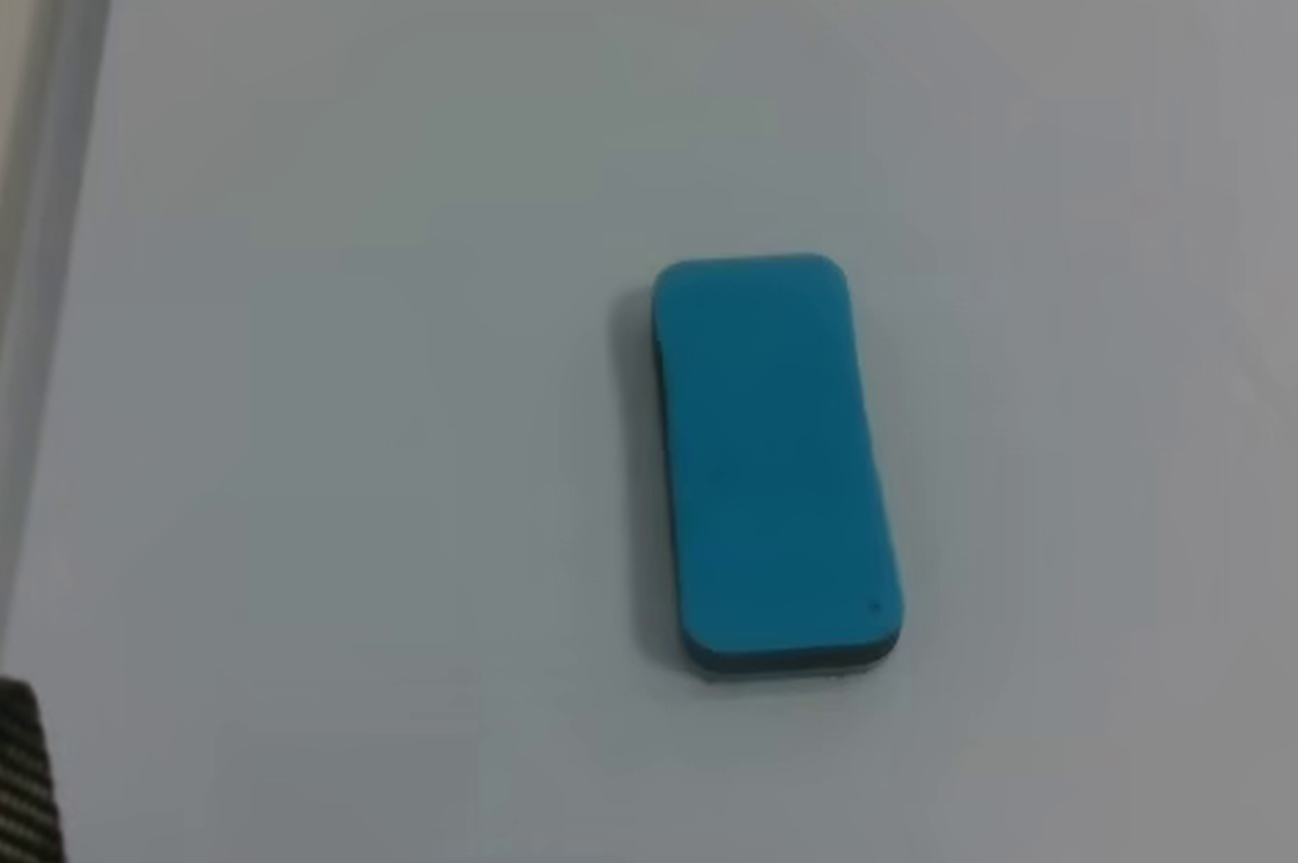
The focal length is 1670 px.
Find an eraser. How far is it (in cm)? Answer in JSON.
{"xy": [768, 457], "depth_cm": 38.6}
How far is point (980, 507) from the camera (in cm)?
39.4
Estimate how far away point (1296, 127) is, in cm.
42.6
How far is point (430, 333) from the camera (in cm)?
42.6
